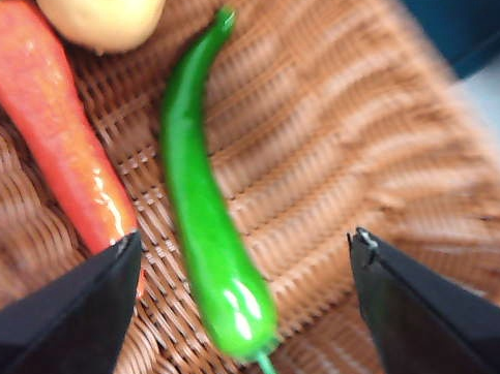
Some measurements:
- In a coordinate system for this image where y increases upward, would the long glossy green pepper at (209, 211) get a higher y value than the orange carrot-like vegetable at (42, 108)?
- no
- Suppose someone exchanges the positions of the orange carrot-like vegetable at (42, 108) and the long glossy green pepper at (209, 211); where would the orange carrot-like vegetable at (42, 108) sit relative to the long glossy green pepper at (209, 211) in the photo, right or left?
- right
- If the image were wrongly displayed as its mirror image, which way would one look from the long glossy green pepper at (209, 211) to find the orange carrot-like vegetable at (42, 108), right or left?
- right
